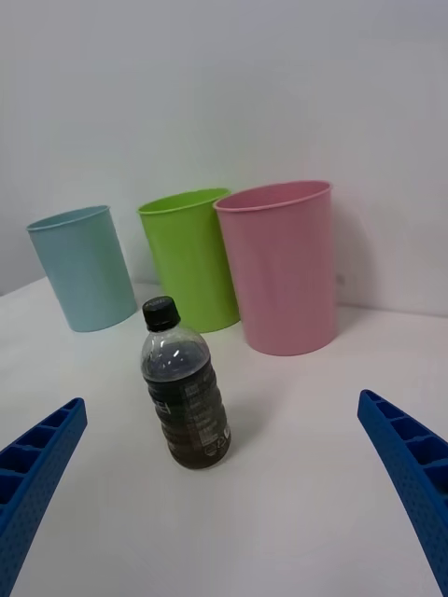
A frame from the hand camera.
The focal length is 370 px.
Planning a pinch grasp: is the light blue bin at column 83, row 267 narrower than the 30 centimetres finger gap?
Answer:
yes
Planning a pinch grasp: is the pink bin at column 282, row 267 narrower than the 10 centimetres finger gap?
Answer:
no
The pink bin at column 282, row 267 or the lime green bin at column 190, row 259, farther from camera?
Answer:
the lime green bin
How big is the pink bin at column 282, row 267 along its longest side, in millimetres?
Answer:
approximately 266 millimetres
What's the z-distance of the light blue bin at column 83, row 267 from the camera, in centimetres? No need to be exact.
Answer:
approximately 69 centimetres
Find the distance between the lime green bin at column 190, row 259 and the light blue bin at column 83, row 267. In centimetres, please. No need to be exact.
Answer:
approximately 23 centimetres
